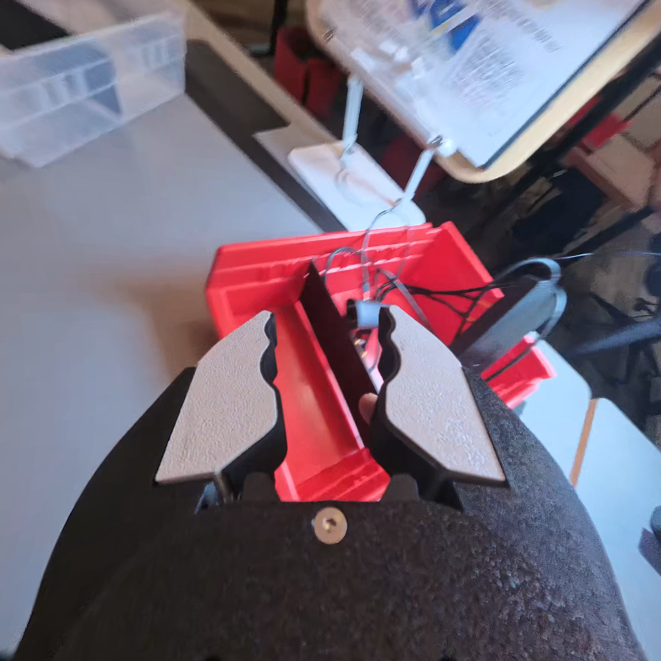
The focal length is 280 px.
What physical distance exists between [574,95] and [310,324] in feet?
1.095

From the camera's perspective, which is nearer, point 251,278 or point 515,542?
point 515,542

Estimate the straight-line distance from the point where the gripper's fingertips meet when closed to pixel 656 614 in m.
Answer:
0.538

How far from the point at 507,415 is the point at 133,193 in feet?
1.410

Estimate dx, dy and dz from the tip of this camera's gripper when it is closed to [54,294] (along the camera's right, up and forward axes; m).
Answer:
(-0.258, 0.026, 0.116)

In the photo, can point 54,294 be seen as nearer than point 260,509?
No

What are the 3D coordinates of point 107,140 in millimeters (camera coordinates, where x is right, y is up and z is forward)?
(-286, 244, 356)

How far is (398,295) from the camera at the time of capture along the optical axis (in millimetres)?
405

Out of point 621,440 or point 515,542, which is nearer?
point 515,542

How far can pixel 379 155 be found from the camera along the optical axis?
6.322ft

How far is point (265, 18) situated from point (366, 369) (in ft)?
11.075

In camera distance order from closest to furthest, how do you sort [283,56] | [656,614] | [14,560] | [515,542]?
1. [515,542]
2. [14,560]
3. [656,614]
4. [283,56]

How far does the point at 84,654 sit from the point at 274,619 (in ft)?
0.081

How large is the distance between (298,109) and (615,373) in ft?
7.544

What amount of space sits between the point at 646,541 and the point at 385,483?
17.52 inches

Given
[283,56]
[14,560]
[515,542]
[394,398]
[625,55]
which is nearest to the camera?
[515,542]

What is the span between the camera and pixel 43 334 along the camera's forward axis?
0.244 metres

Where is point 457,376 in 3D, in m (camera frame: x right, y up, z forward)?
(0.040, -0.014, 0.088)

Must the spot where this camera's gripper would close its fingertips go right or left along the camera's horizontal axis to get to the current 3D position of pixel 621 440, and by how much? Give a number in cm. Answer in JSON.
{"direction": "right", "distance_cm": 44.9}

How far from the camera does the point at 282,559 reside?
4.5cm

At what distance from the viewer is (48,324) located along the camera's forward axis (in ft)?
0.814

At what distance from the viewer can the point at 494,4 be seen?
0.264 m

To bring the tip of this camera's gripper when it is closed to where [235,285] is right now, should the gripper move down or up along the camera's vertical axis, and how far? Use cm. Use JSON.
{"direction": "up", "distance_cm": 3.4}

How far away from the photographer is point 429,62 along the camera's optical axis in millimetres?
303

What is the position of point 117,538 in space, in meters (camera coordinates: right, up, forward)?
(-0.039, -0.038, 0.051)

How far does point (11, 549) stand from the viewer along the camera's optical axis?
18.6 centimetres

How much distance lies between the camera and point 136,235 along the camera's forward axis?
313mm
